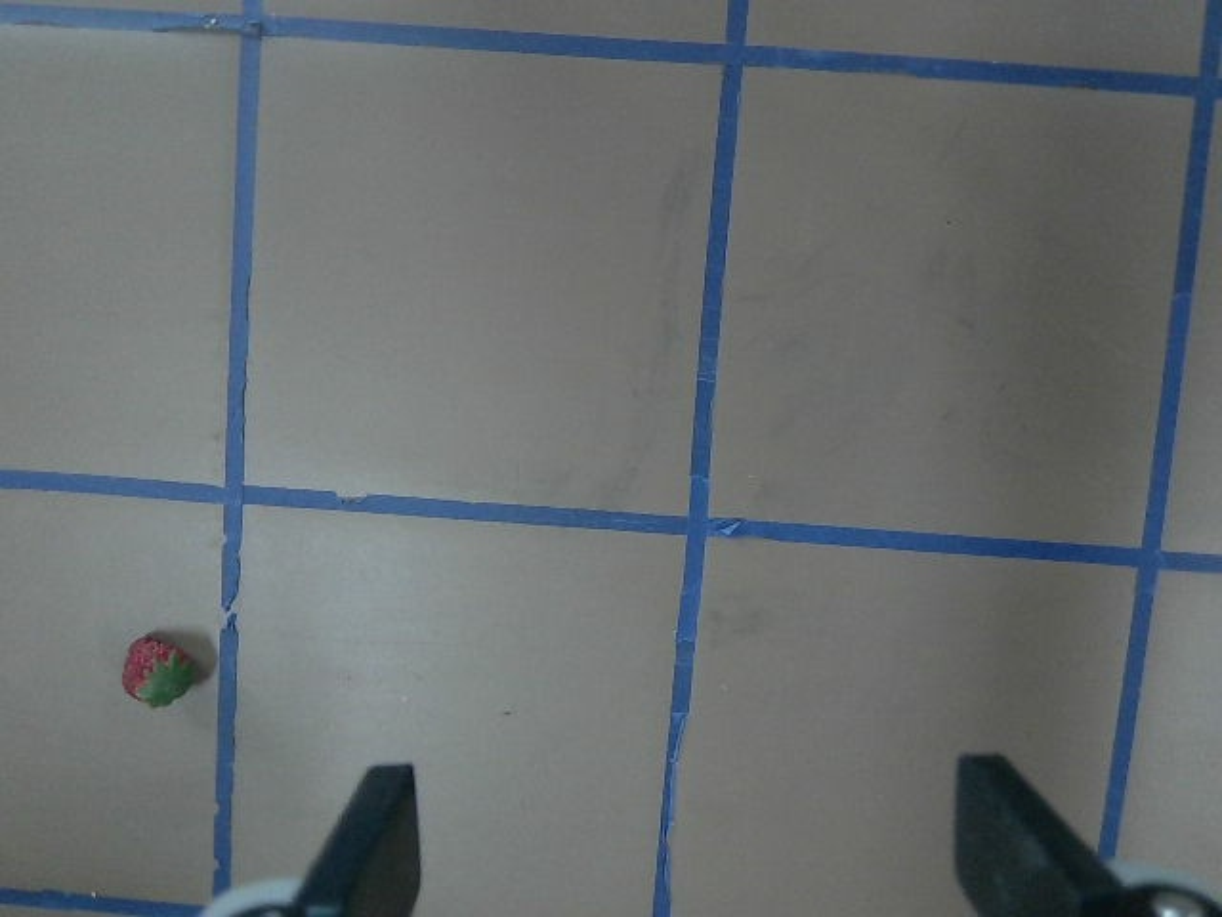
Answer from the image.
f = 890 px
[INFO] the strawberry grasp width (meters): 0.034
